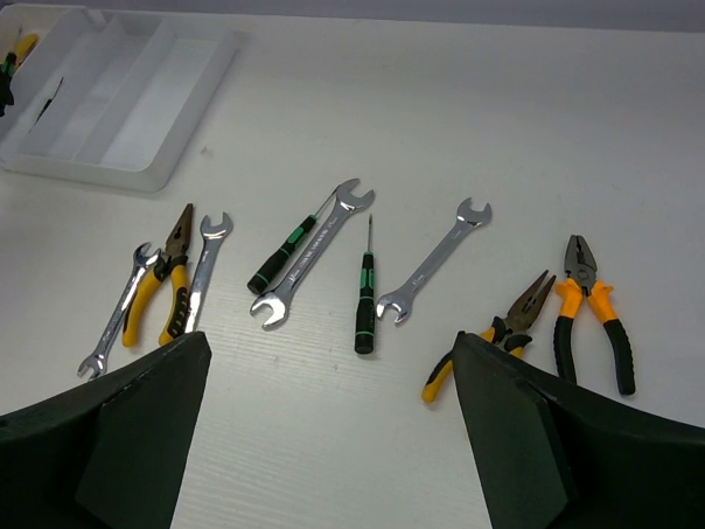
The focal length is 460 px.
Operator: Cutting a strip off one side of this photo to lose the screwdriver at x=270, y=269 but keep the silver wrench at x=469, y=218, which side should I cut, left or right?
Robot: left
Operator: If the picture were gradually cropped from its left side, which of the screwdriver at x=270, y=269 or the silver wrench at x=469, y=218 would survive longer?
Robot: the silver wrench
